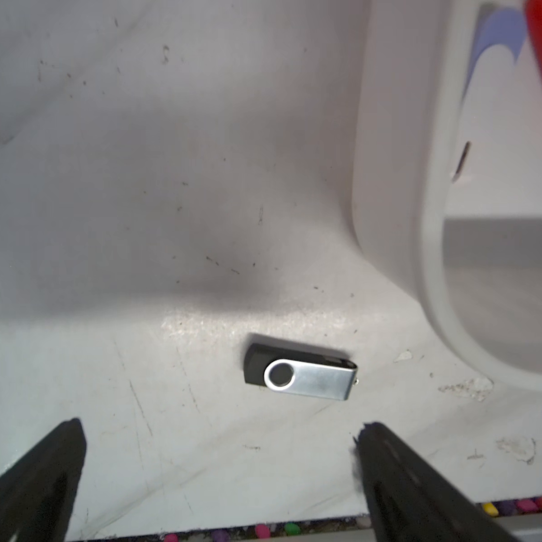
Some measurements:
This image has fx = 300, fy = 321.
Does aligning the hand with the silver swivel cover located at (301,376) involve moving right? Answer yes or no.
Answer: Yes.
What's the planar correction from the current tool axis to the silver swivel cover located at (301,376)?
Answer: Shift 3.5 cm to the right and 2.1 cm down.
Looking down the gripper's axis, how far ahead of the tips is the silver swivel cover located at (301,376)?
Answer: Roughly 4.5 cm ahead of the tips.
